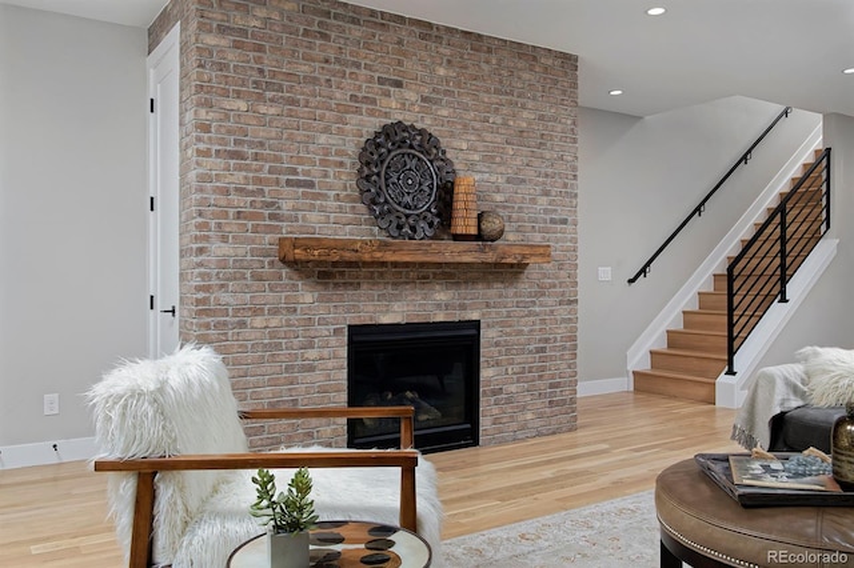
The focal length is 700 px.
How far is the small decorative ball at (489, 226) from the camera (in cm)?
443.0
